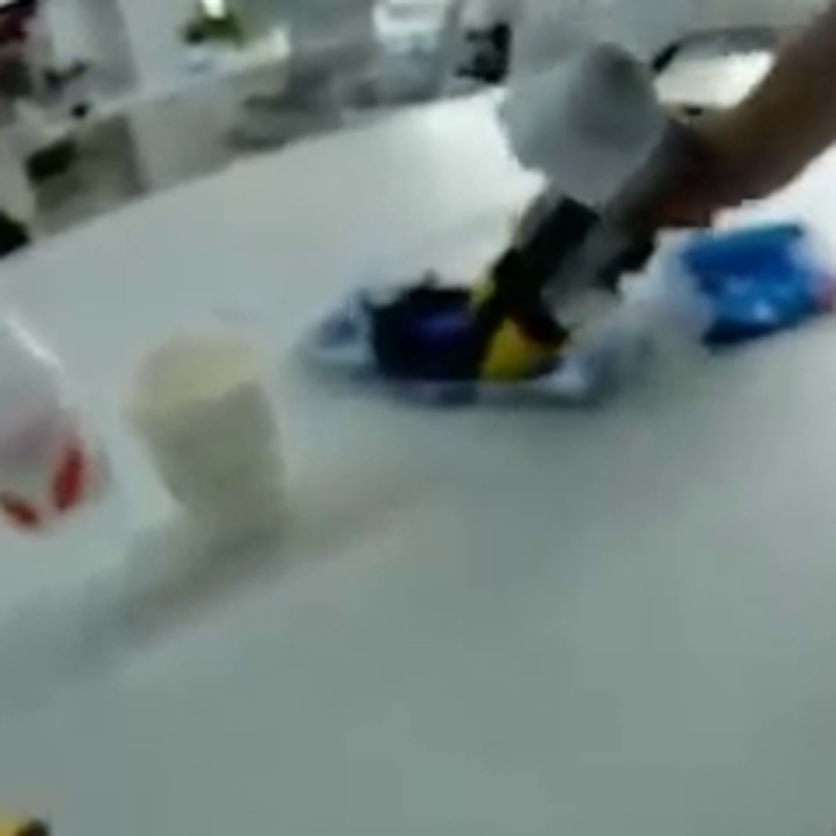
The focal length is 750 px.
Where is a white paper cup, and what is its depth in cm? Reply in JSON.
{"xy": [201, 411], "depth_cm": 29.7}
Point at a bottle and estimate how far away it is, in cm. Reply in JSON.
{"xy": [36, 456], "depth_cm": 26.8}
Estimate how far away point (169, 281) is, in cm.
65.1
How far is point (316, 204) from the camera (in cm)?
76.0
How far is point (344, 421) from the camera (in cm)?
41.8
